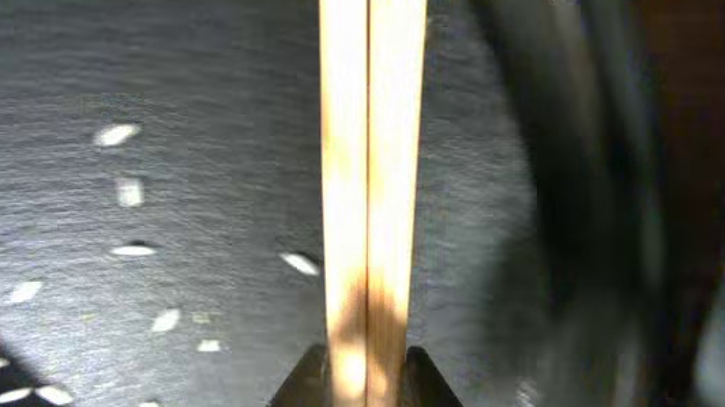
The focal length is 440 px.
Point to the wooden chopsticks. 372,153
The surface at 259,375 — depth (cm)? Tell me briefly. Looks like 11.2 centimeters.
